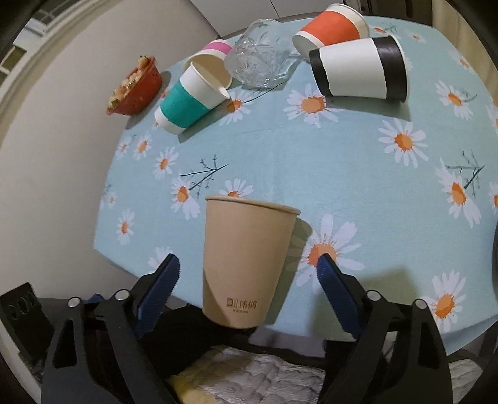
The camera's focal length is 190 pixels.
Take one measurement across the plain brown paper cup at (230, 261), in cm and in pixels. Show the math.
True size ≈ 5.3 cm
Edge pixels: (203, 257), (281, 269)
Size in the image = √((281 − 203)² + (269 − 257)²) = 79 px
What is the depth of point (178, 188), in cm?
23.5
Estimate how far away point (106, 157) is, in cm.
57.4
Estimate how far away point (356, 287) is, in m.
0.072
